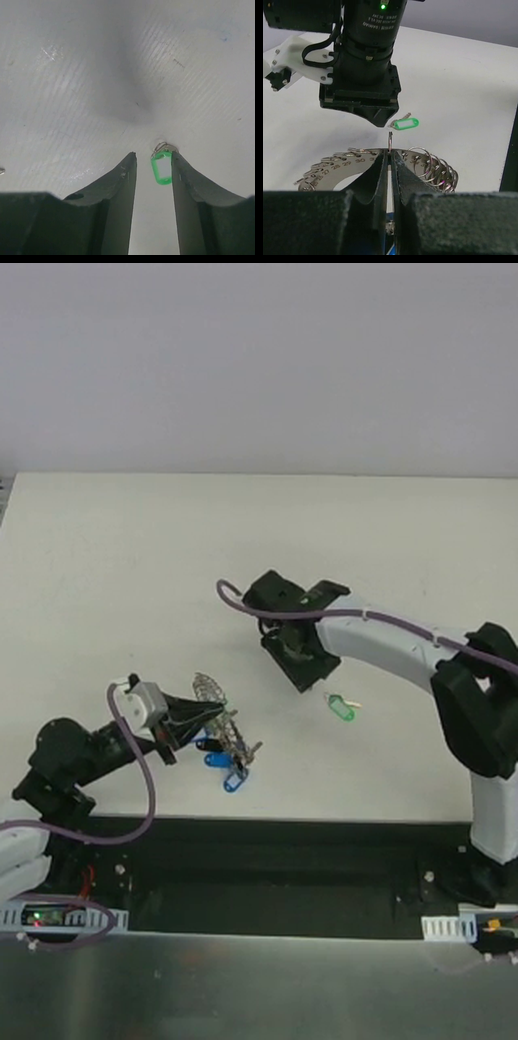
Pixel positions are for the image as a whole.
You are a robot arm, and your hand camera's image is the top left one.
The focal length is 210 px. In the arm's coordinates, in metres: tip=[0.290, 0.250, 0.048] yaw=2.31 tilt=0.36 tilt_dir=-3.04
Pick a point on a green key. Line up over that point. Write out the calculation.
Green key: pixel (161, 169)
Spot straight below the gripper: (144, 127)
Error right in the image ≈ 0.016 m
Error up in the image ≈ -0.055 m
Image right, in the arm's axes = (cos(yaw), sin(yaw)) = (cos(2.31), sin(2.31)) = (-0.674, 0.739)
Image up, in the arm's axes = (-sin(yaw), cos(yaw)) = (-0.739, -0.674)
Move = error right × image right + error up × image up = 0.016 × (-0.674, 0.739) + (-0.055) × (-0.739, -0.674) = (0.030, 0.049) m
Target = tip + move = (0.290, 0.250) + (0.030, 0.049) = (0.320, 0.299) m
Length of the move = √(0.030² + 0.049²) = 0.057 m
Already lined up (within 0.02 m)? 0.057 ≥ 0.02, so no
